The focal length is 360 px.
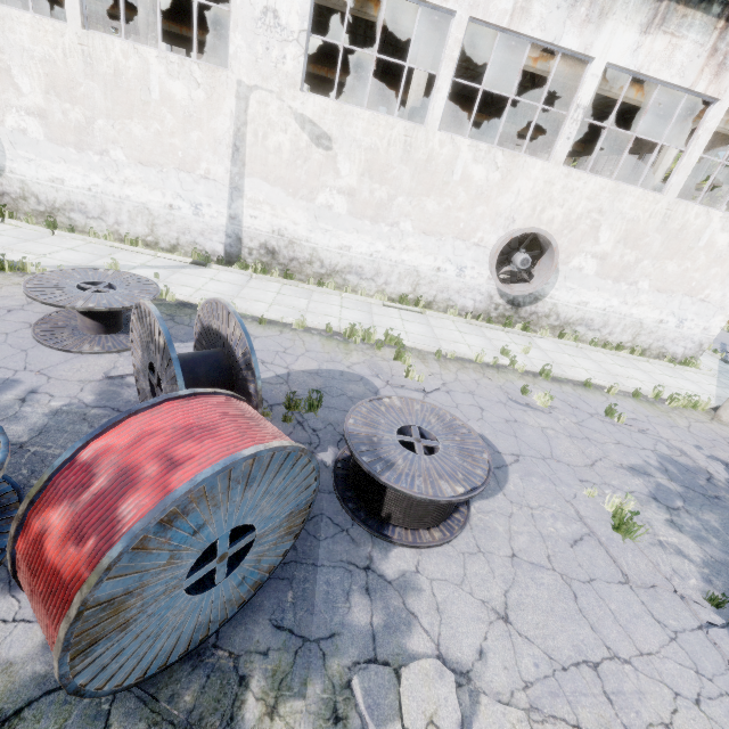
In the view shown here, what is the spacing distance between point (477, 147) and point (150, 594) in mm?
12811

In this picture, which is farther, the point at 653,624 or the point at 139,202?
the point at 139,202

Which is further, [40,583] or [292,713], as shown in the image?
[292,713]

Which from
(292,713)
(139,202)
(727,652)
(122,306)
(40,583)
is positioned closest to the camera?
(40,583)

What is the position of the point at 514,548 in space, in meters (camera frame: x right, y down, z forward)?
(2.02, 2.48, 4.91)

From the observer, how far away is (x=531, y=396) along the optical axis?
906 centimetres

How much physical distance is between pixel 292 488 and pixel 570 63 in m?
16.5

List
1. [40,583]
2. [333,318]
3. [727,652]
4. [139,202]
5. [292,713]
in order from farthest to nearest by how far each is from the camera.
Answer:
[139,202] > [333,318] > [727,652] > [292,713] > [40,583]

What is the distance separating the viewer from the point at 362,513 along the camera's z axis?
477cm

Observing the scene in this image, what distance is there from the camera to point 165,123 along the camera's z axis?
34.7ft

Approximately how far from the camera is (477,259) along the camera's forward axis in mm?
12664

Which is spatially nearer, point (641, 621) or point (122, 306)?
point (641, 621)

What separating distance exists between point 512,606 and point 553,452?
3.71 m

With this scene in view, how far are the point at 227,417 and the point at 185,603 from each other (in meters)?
1.41

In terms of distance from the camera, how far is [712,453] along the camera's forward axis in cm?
864

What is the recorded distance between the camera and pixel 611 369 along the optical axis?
12227 millimetres

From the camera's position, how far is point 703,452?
8.59m

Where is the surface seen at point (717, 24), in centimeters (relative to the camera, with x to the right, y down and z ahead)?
(951, -918, 984)

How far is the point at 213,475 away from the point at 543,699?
381cm

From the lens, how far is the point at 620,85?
12797 mm

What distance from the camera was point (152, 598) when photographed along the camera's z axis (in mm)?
2393

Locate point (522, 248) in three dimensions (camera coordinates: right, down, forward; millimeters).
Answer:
(5370, -3935, 12406)

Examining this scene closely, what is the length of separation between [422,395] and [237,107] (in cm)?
973
